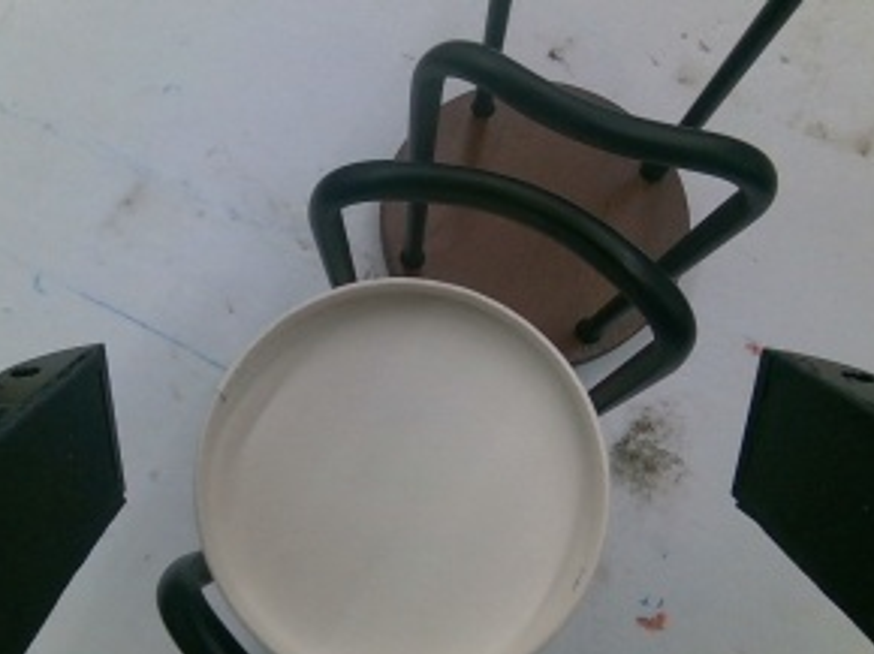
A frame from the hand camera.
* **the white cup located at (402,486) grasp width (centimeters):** 5.5
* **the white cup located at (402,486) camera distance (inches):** 3.6
